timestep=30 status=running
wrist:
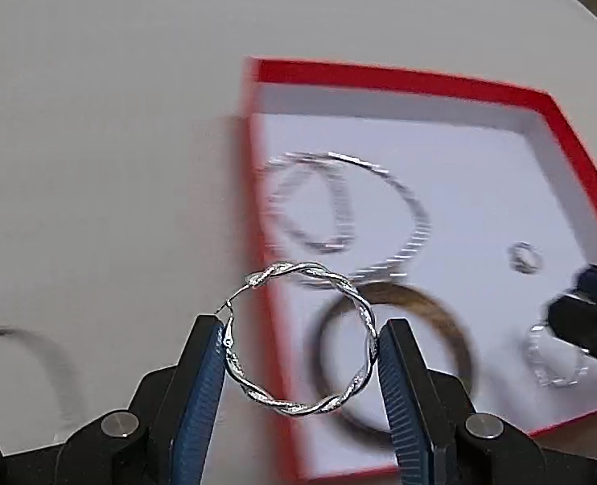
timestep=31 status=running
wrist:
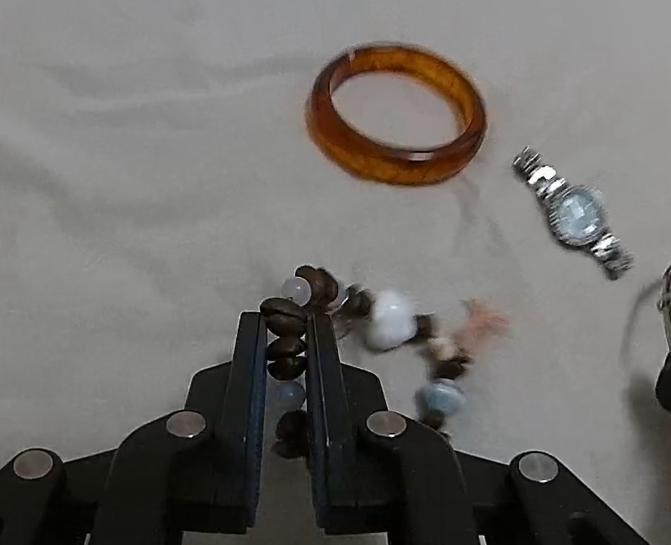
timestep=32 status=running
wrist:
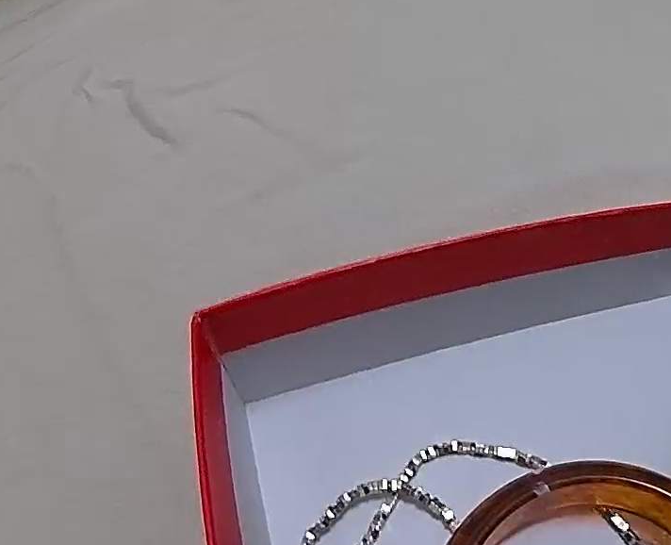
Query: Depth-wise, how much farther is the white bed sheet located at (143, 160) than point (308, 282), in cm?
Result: 13.3
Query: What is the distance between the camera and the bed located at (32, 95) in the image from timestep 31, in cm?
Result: 18.4
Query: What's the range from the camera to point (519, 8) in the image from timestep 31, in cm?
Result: 26.3
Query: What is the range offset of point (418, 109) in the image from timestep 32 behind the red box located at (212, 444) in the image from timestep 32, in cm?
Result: 15.0
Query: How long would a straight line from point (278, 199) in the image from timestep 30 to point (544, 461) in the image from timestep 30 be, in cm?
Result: 19.0
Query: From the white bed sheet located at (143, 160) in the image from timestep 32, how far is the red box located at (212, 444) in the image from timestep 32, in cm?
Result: 18.9
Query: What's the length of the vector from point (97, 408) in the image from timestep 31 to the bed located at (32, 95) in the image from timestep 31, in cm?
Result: 14.8
